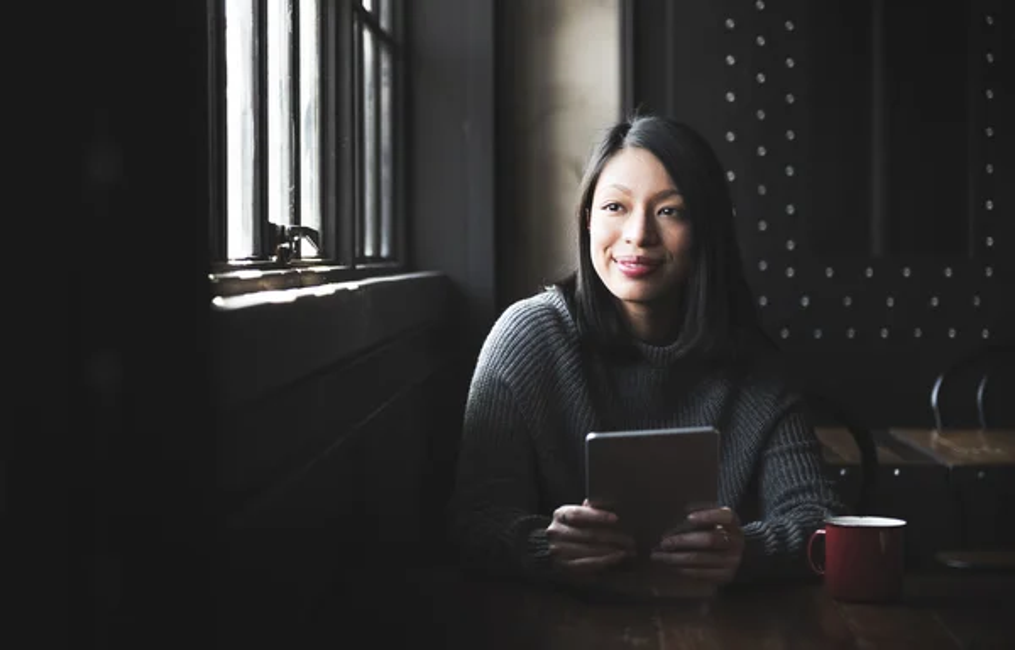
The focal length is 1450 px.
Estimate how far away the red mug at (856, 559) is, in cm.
172.0
